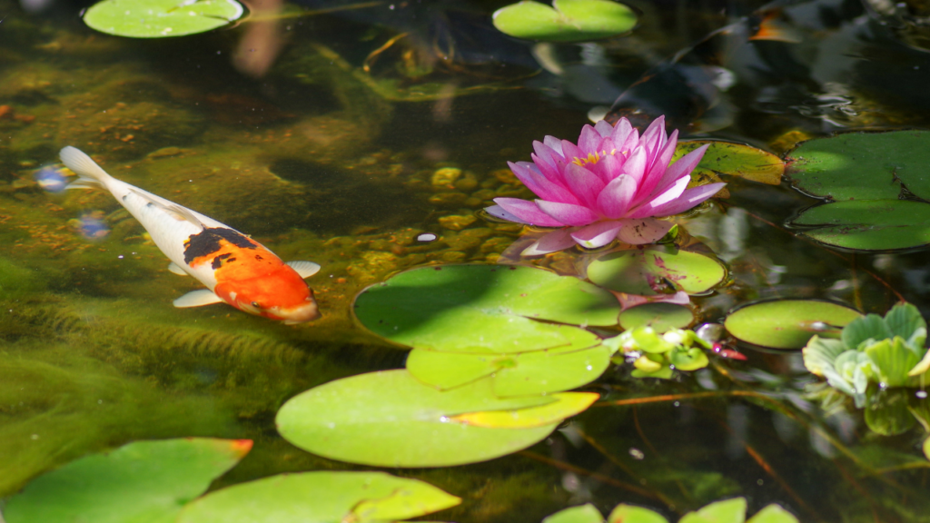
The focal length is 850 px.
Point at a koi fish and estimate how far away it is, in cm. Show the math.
Position in the image: (208, 251)
Edge pixels: (60, 154), (314, 319)
Size in pixels = sqrt((314 - 60)^2 + (319 - 154)^2) = 303 px
Actual size ≈ 19.0 cm
Depth = focal length * actual size / size in pixels = 850 * 19.0 / 303 = 53.3 cm
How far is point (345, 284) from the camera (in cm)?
54.8
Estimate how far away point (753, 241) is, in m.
0.555
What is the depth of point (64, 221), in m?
0.617
